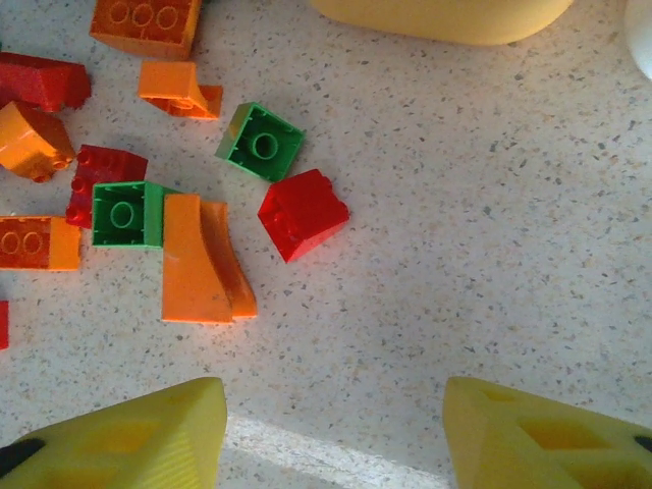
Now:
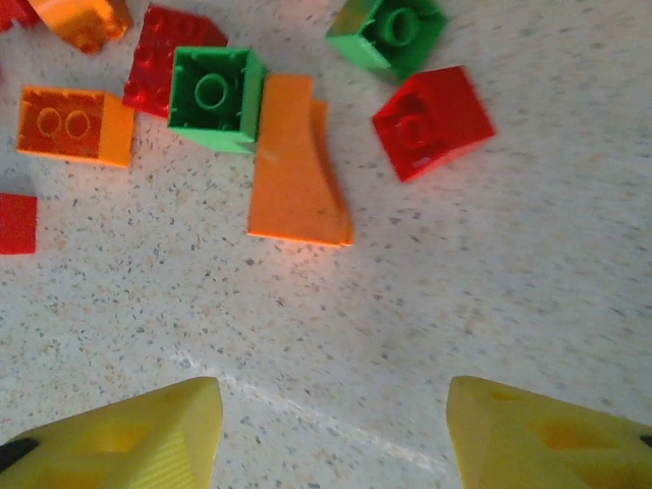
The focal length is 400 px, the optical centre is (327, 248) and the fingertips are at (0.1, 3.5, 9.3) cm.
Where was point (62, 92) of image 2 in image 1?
[19, 219]
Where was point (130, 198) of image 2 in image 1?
[82, 294]
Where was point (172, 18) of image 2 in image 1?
[98, 154]
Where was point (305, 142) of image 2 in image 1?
[198, 243]
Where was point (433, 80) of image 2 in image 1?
[288, 187]
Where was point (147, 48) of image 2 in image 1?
[80, 179]
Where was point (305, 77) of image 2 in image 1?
[193, 194]
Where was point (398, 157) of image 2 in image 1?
[280, 243]
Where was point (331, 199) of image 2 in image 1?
[222, 286]
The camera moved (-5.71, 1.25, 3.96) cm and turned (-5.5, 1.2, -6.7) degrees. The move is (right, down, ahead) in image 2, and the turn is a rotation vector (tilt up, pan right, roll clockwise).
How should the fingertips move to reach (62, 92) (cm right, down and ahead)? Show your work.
In image 1: (19, 219)
Lens distortion: small
Corrected for the turn = (19, 219) rotated by (5.5, -1.2, 6.7) degrees = (8, 142)
Disparity in x = 8 - 62 = -54 px
Pixels from centre = 8 - 327 = -319 px
Depth = (focal length * move right - pixels from centre * move ahead) / disparity = (400 * (-5.71) - (-319) * 3.96) / (-54) = (-2284 - (-1263.24)) / (-54) = -1020.76 / (-54) = 18.9 cm
Right of the camera: about -12.7 cm
Down from the camera: about -7.5 cm
Offset = (right, down, depth) - fingertips = (-12.7, -7.5, 18.9) - (0.1, 3.5, 9.3) = (-12.8, -11.0, 9.6) cm
Would the fingertips close on that exact spot? no
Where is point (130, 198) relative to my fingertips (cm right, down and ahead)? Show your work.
In image 1: (82, 294)
Lens distortion: small
Corrected for the turn = (82, 294) rotated by (5.5, -1.2, 6.7) degrees = (70, 226)
Disparity in x = 70 - 130 = -60 px
Pixels from centre = 70 - 327 = -257 px
Depth = (focal length * move right - pixels from centre * move ahead) / disparity = (400 * (-5.71) - (-257) * 3.96) / (-60) = (-2284 - (-1017.72)) / (-60) = -1266.28 / (-60) = 21.1 cm
Right of the camera = (x - centre x) * depth / focal length = (130 - 327) * 21.1 / 400 = -10.4 cm
Down from the camera = (y - centre y) * depth / focal length = (198 - 248) * 21.1 / 400 = -2.6 cm
Offset = (right, down, depth) - fingertips = (-10.4, -2.6, 21.1) - (0.1, 3.5, 9.3) = (-10.5, -6.1, 11.8) cm
Would the fingertips close on that exact spot? no
